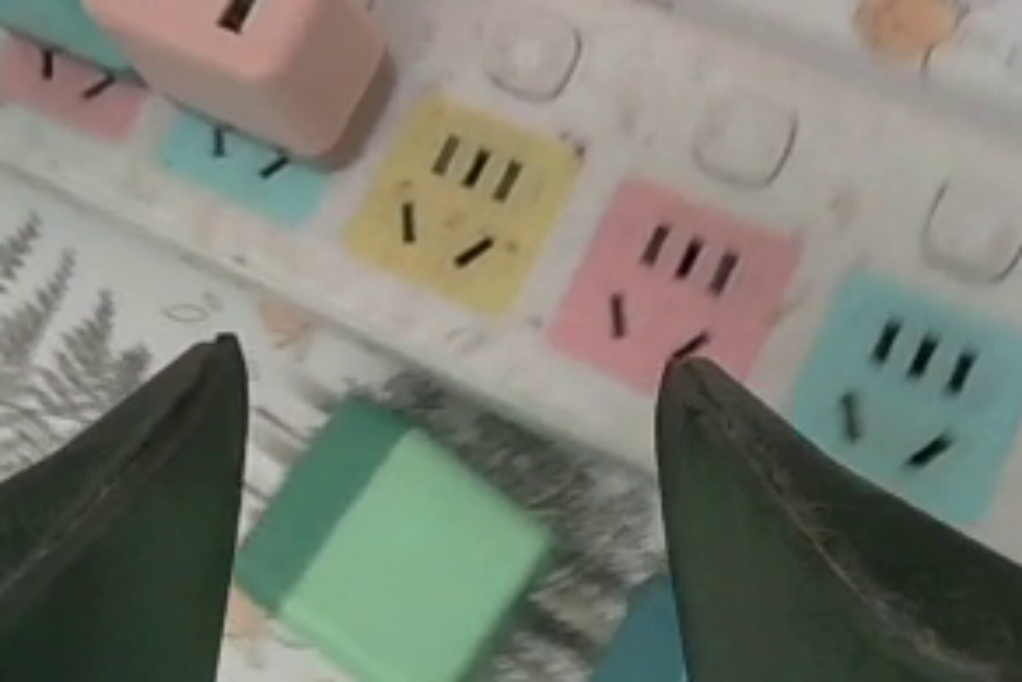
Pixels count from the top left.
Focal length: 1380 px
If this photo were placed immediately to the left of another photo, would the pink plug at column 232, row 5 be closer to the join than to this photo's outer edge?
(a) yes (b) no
(b)
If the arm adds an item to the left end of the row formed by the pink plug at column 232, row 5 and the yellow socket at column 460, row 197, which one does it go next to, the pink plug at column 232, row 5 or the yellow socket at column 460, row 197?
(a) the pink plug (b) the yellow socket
(a)
